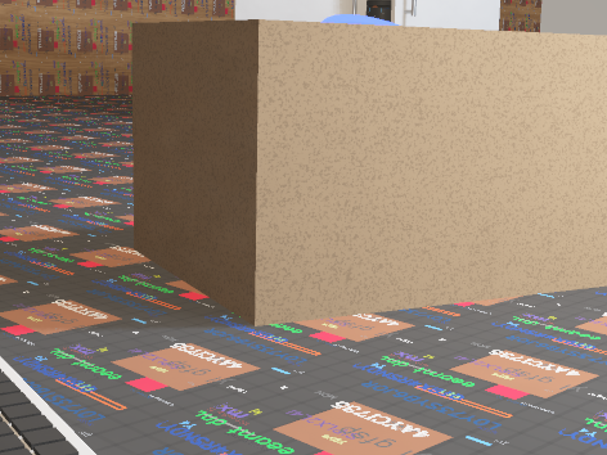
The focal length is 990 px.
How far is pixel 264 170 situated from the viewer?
70.9 centimetres

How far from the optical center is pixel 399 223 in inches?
30.23

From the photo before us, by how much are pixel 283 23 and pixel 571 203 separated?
31.0cm

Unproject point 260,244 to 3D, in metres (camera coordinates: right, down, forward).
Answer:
(-0.031, 0.013, 0.718)

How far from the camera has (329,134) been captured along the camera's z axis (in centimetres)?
72.8

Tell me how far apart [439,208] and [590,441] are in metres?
0.30

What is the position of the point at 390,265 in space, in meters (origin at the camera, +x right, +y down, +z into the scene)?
(0.068, 0.030, 0.771)

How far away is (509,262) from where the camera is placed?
824 millimetres

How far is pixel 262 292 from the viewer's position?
0.72m

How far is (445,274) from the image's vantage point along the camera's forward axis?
796 mm

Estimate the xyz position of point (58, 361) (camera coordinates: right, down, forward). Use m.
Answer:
(-0.156, 0.086, 0.638)

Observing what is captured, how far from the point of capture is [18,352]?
655 millimetres

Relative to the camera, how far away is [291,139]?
715mm

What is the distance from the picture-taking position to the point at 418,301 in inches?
31.05
